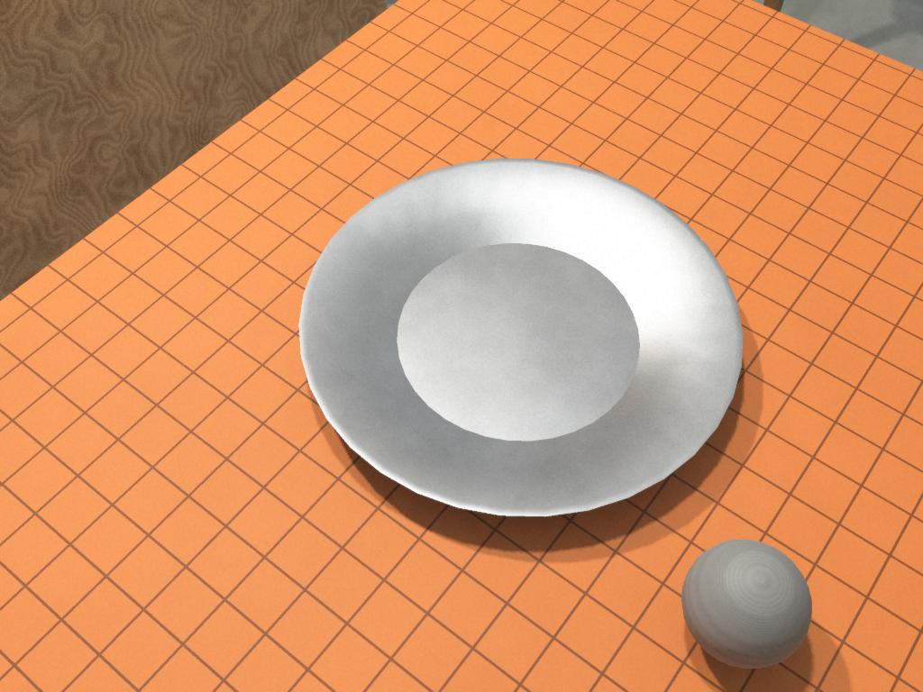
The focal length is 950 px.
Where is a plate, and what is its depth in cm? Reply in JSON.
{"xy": [521, 337], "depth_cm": 41.0}
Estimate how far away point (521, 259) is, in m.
0.436
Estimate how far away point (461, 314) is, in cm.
41.7
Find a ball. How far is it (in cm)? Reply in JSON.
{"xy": [746, 604], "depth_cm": 30.5}
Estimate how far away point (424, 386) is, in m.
0.396
